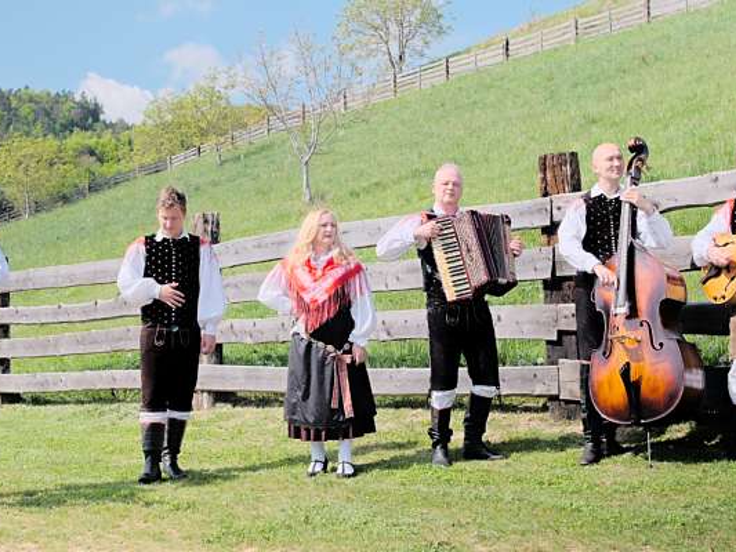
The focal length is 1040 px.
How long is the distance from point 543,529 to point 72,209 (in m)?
40.8

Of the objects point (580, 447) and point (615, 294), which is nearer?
point (615, 294)

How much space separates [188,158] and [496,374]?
43.5 metres

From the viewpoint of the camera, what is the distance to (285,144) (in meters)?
39.4

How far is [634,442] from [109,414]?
4994 millimetres

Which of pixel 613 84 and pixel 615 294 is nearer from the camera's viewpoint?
pixel 615 294

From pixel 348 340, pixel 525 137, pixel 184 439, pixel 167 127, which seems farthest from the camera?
pixel 167 127

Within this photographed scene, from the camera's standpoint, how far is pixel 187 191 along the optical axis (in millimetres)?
36762

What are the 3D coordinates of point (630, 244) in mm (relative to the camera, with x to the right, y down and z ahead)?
(1421, -169, 5728)

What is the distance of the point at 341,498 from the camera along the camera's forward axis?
5.52 m

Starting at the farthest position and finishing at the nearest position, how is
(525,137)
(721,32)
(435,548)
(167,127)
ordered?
1. (167,127)
2. (721,32)
3. (525,137)
4. (435,548)

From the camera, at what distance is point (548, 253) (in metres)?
7.23

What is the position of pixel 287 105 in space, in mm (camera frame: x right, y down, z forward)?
(-2586, -5504, 33439)

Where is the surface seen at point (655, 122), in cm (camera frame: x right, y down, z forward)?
(538, -289, 1983)

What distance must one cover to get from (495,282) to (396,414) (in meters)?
2.22

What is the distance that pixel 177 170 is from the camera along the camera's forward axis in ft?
147

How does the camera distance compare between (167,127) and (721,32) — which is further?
(167,127)

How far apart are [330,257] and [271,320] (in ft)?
9.79

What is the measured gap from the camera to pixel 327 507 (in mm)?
5243

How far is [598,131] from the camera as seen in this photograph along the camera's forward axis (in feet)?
71.1

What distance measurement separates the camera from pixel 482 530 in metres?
4.66

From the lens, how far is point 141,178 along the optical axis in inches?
1860

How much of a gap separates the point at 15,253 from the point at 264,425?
90.5ft
